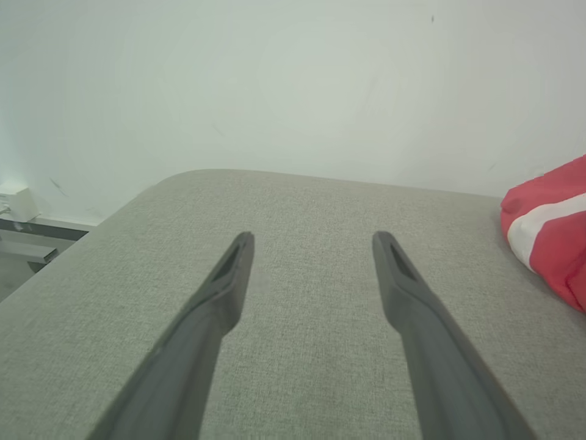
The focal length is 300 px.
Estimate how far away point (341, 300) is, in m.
0.247
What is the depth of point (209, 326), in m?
0.074
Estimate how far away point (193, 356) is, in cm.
6.5
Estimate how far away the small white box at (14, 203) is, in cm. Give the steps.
Actual size: about 11.0 cm
Edge pixels: (6, 183), (22, 221)
Size in the image = sqrt((22 - 6)^2 + (221 - 183)^2) = 41 px
Depth = focal length * actual size / size in the image = 300 * 11.0 / 41 = 80.5 cm
